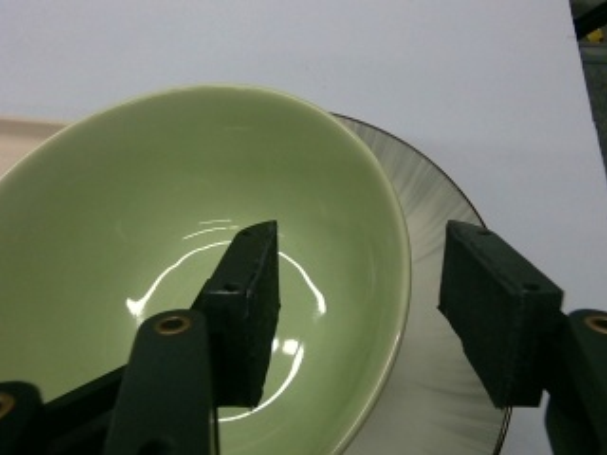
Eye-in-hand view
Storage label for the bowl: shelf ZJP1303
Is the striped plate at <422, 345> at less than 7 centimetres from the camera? No
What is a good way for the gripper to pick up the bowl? Pinch its rim gently
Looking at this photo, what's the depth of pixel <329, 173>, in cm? Approximately 13.3 centimetres.
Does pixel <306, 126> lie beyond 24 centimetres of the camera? No
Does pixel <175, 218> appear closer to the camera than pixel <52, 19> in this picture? Yes
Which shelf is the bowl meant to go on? Shelf ZJP1303
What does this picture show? A robot gripper with black fingers is above an empty green bowl that overlaps a grey-white plate on a white surface.
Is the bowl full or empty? Empty
